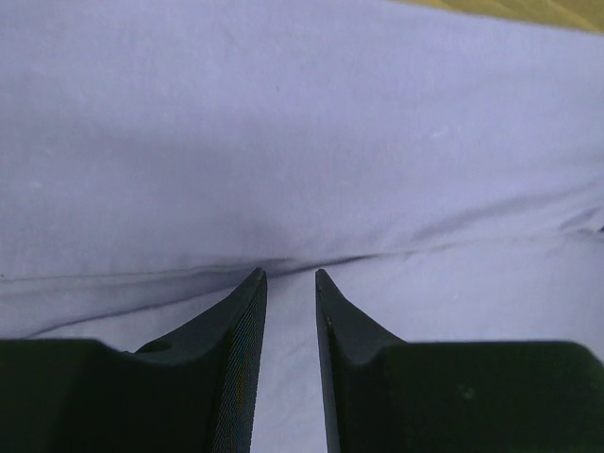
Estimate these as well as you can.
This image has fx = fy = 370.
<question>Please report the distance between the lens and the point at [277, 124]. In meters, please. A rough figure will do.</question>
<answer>0.16</answer>
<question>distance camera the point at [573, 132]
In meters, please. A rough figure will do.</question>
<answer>0.21</answer>
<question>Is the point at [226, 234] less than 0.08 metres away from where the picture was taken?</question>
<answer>Nope.</answer>
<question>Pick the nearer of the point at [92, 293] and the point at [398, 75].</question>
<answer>point at [92, 293]</answer>
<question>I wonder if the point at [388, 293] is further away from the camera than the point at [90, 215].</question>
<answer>Yep.</answer>
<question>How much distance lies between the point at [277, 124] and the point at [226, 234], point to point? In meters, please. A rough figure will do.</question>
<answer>0.05</answer>
